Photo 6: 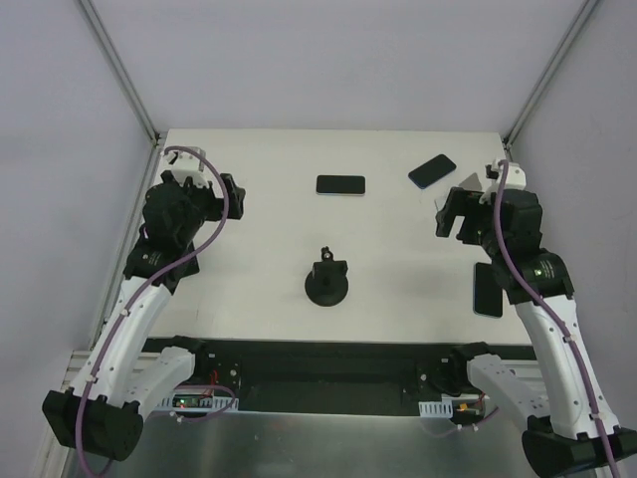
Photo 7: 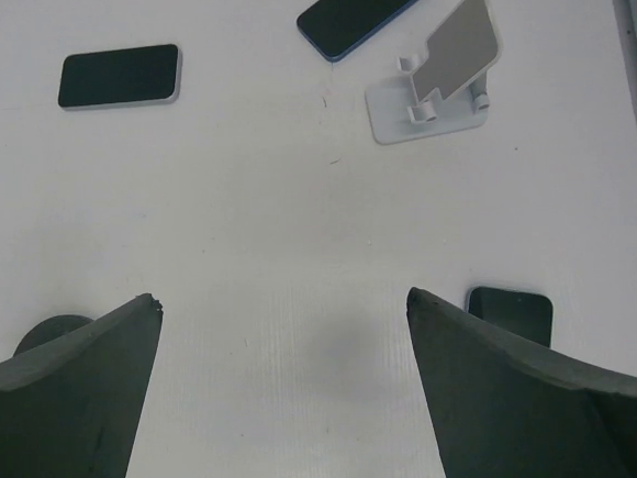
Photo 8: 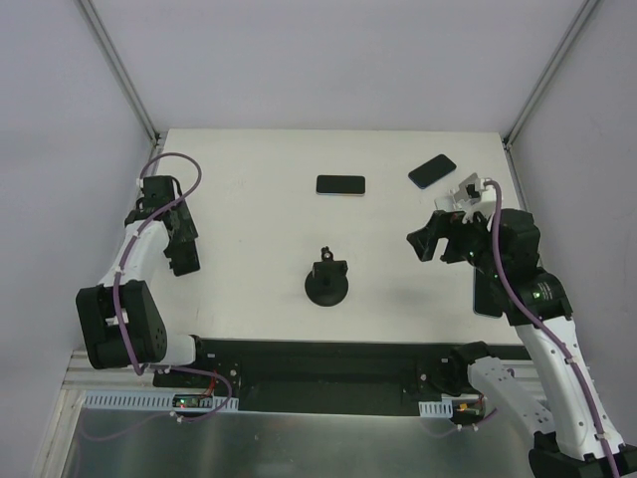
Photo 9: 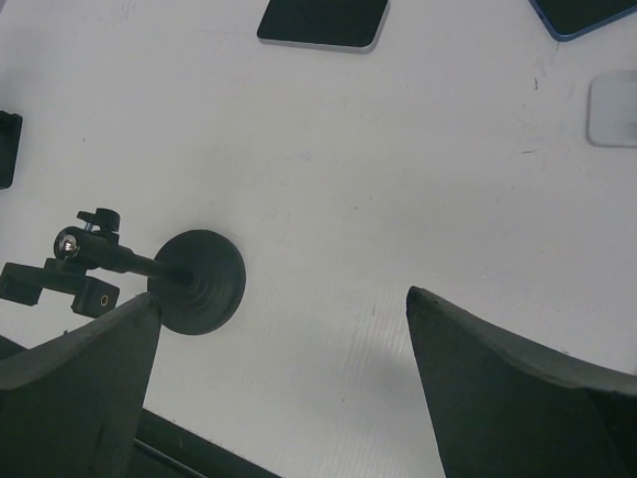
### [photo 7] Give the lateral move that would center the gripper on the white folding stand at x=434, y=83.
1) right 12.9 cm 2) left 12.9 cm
1

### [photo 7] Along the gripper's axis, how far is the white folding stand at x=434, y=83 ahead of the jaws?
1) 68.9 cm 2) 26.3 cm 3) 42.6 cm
2

